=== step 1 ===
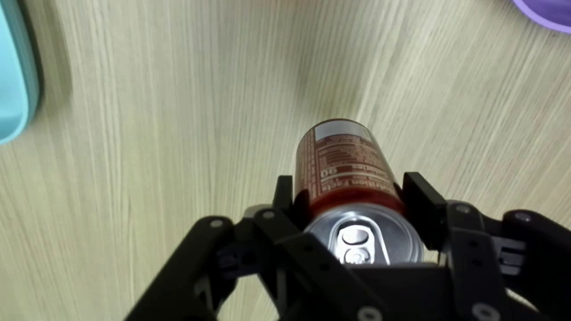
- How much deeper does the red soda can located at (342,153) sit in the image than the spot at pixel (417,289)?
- It's 7.7 centimeters farther away.
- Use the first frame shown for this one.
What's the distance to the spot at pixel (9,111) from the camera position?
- About 30.0 centimeters from the camera.
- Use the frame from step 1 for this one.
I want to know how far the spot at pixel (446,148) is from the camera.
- I'd estimate 28.1 centimeters.
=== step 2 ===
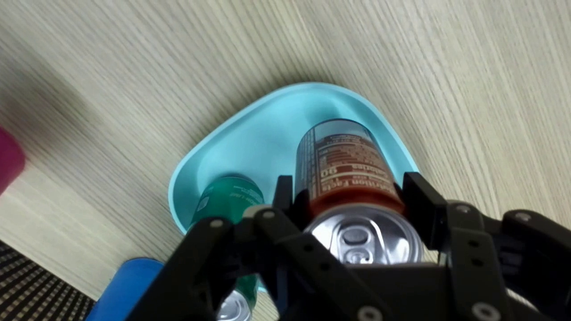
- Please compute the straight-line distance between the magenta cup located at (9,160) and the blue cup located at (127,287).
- About 13.5 centimeters.
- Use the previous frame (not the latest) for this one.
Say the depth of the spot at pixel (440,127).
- About 27.2 centimeters from the camera.
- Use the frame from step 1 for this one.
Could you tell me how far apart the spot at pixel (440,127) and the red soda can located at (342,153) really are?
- Just about 14.8 centimeters.
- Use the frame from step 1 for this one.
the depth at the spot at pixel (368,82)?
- Looks like 26.1 centimeters.
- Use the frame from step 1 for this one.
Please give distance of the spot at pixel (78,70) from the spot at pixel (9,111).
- roughly 8.2 centimeters
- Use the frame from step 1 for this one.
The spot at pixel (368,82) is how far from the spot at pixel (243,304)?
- I get 31.1 centimeters.
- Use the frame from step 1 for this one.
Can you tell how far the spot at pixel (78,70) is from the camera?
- Approximately 28.5 centimeters.
